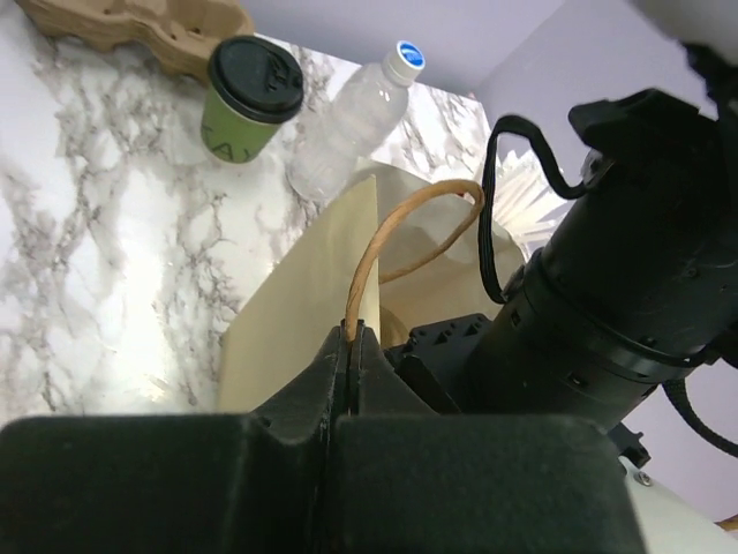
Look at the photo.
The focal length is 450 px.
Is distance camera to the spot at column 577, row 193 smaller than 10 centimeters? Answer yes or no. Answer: No.
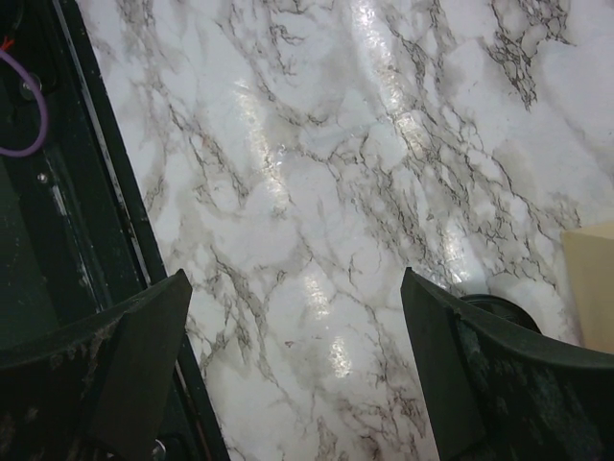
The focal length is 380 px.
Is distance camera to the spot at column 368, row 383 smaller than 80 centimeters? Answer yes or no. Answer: Yes.
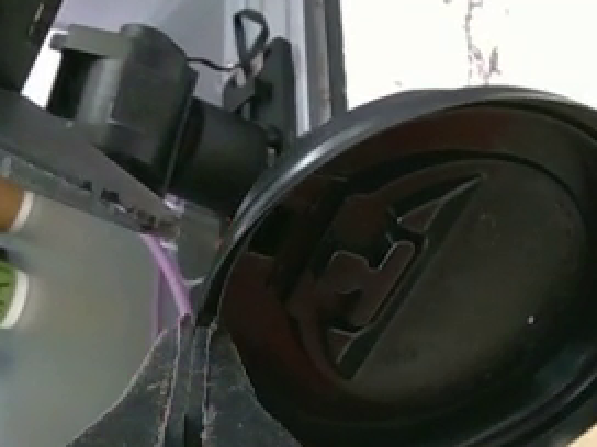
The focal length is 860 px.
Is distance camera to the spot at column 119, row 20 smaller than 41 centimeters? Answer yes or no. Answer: No.
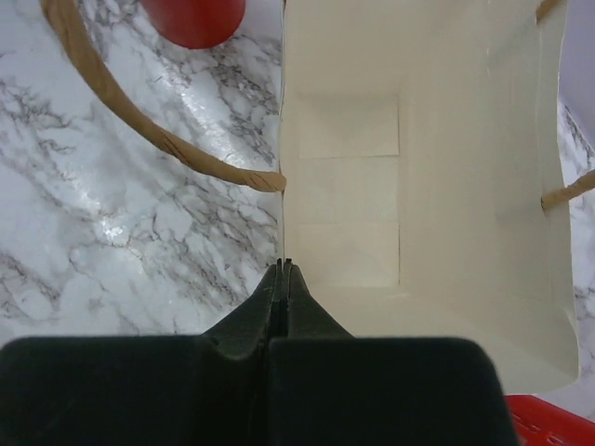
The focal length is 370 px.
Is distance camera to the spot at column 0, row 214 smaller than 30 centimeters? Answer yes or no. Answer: No.
